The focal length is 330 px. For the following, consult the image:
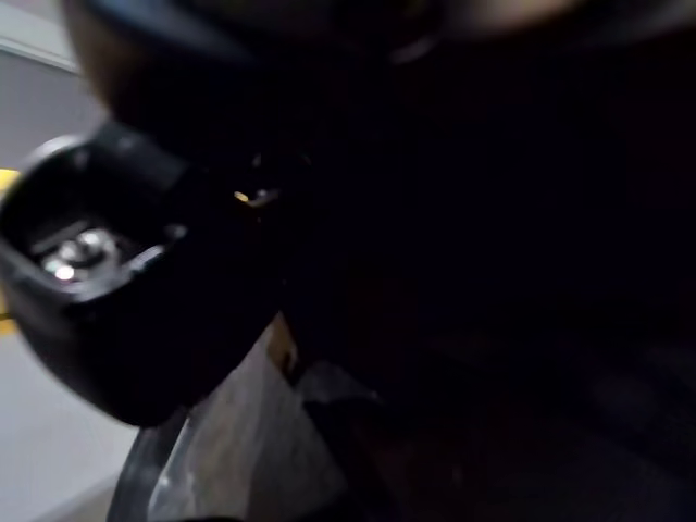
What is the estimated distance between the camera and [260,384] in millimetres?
88

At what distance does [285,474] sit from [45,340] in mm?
63

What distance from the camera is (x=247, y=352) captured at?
0.06m

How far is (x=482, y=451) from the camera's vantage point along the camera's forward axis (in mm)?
81

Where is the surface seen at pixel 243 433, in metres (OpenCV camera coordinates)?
(-0.030, 0.045, 0.088)

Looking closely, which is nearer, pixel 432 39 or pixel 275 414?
pixel 432 39

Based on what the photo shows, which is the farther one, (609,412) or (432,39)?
(609,412)

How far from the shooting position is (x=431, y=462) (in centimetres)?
8.1

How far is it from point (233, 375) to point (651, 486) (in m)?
0.11

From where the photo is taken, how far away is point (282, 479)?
86 millimetres

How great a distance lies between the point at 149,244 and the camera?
45 mm

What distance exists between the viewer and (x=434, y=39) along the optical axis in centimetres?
4.1

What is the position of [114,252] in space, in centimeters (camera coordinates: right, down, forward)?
(-3.2, -0.2, 4.4)

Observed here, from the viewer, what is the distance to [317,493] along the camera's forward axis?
76 mm

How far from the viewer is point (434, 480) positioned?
0.263 ft

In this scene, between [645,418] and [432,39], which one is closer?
[432,39]

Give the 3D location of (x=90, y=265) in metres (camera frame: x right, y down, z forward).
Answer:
(-0.034, 0.000, 0.042)

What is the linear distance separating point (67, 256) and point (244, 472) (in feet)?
0.26

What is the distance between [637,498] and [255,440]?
9.4cm

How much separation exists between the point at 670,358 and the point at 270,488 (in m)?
0.11
